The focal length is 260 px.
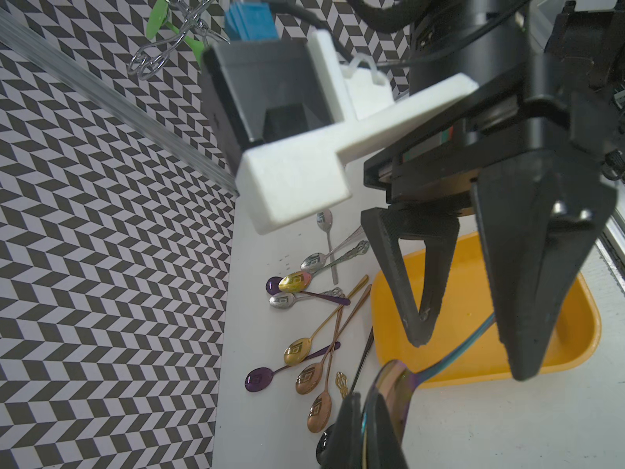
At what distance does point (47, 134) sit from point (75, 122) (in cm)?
5.5

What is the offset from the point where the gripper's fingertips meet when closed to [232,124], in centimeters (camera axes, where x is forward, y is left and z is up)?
(-1.7, 3.3, 8.3)

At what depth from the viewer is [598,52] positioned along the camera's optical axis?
0.806 feet

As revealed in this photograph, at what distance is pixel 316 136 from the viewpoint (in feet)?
0.259

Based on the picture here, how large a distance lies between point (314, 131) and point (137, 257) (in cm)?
59.8

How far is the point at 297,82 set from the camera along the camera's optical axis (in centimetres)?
8.0

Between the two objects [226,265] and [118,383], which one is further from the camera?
[226,265]

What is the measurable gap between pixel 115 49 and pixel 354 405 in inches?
29.47

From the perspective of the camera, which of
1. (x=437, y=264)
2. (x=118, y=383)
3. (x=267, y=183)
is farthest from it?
(x=118, y=383)

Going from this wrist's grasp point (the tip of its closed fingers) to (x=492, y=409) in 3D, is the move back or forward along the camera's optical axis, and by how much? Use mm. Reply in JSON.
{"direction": "forward", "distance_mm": 190}

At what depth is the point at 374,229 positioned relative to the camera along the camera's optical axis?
14.8 centimetres

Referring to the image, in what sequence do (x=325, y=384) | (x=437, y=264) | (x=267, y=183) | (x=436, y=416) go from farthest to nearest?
(x=325, y=384) → (x=436, y=416) → (x=437, y=264) → (x=267, y=183)

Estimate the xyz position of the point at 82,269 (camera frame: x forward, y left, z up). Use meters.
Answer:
(0.498, 0.383, -0.058)

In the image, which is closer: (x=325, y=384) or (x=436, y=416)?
(x=436, y=416)

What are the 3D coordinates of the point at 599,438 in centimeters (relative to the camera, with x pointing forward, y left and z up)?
(22.1, -29.5, -19.7)

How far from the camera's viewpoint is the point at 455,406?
30.5 centimetres

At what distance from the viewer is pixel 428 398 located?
1.070 ft

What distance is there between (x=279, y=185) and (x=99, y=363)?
1.809ft

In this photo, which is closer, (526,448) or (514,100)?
(514,100)

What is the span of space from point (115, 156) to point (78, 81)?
0.143 m

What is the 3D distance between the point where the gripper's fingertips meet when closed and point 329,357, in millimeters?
383

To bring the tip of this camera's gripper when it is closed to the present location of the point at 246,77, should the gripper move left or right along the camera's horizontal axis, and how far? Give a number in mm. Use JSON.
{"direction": "left", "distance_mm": 30}

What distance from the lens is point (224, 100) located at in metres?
0.074

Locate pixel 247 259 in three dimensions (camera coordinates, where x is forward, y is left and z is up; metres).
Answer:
(0.689, 0.158, -0.063)

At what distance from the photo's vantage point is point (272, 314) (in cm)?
56.4

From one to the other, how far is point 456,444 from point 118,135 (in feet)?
2.660

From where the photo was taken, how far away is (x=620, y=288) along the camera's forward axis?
0.253 meters
